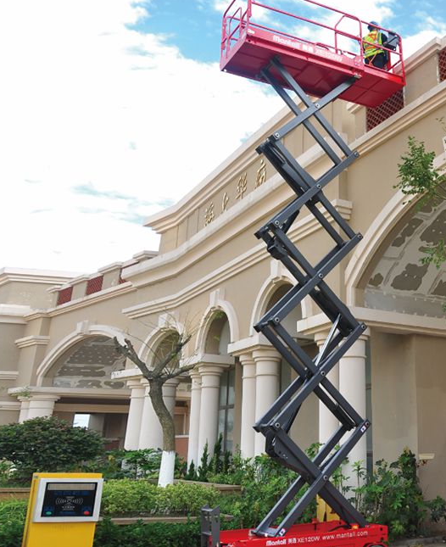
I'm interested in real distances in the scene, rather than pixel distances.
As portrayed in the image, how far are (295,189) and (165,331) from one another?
11580 mm

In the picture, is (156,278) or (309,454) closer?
(309,454)

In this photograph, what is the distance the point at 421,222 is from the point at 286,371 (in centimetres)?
751

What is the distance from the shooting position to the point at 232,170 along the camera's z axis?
668 inches

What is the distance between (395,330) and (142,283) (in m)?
12.0

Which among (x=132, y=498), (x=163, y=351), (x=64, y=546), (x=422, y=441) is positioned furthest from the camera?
(x=163, y=351)

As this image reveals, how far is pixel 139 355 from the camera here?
65.6 ft

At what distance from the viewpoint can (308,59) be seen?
955 centimetres

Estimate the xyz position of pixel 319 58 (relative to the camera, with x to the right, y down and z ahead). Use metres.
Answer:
(1.65, -3.67, 9.67)

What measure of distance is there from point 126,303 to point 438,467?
15034 millimetres

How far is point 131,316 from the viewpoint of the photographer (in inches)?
848

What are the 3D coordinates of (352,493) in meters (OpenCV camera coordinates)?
(2.37, 4.02, 10.23)

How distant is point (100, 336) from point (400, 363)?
16.7 metres

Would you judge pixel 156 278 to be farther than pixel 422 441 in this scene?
Yes

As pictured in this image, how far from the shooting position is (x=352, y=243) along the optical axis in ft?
27.0

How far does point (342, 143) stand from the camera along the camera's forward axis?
917cm

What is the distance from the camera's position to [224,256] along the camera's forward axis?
54.1ft

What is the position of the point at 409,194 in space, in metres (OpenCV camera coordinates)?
(2.99, -1.27, 9.04)

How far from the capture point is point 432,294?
468 inches

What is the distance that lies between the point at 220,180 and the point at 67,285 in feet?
44.7

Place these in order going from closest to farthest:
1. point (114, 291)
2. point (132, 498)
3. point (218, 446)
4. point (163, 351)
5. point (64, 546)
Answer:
1. point (64, 546)
2. point (132, 498)
3. point (218, 446)
4. point (163, 351)
5. point (114, 291)

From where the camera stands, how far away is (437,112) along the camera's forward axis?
994cm
